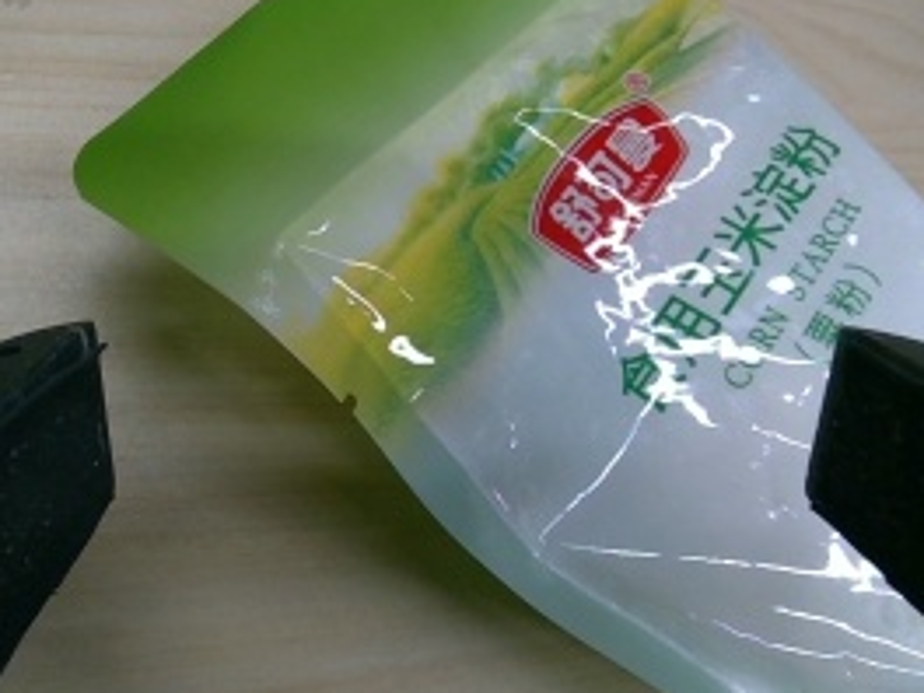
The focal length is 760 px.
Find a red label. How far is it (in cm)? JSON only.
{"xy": [621, 166], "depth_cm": 14.7}
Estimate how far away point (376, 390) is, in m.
0.11
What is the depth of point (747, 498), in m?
0.13
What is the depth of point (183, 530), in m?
0.12
